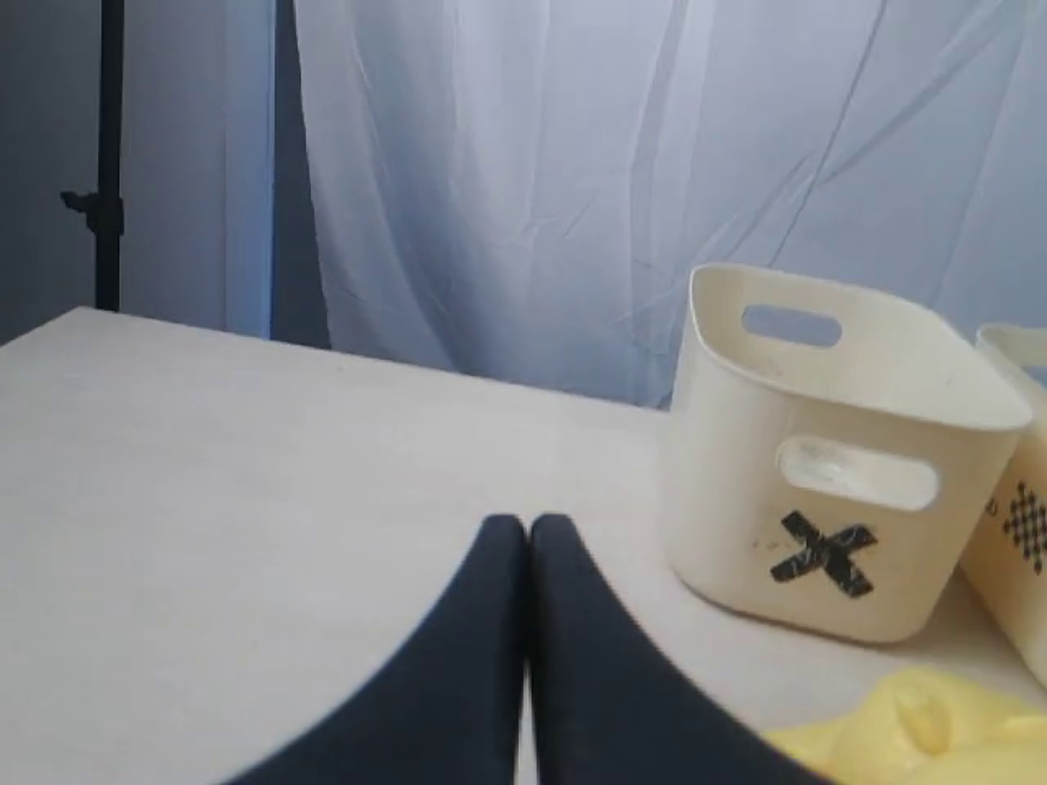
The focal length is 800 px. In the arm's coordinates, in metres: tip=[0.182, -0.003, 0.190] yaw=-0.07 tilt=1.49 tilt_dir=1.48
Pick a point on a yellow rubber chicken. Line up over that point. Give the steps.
Yellow rubber chicken: at (928, 726)
Where the gripper would land: below the picture
Gap right in the picture: about 0.183 m
Gap up in the picture: about 0.124 m
Picture right, in the arm's axes = (cos(yaw), sin(yaw)) = (cos(-0.07), sin(-0.07)) = (0.998, -0.070)
Picture up, in the arm's axes = (-sin(yaw), cos(yaw)) = (0.070, 0.998)
Move = gap right * picture right + gap up * picture up = 0.183 * (0.998, -0.070) + 0.124 * (0.070, 0.998) = (0.191, 0.111) m
New position = tip + move = (0.182, -0.003) + (0.191, 0.111) = (0.373, 0.108) m
Distance to move = sqrt(0.191^2 + 0.111^2) = 0.221 m
Lined up to begin with (within 0.02 m)? 0.221 >= 0.02, so no
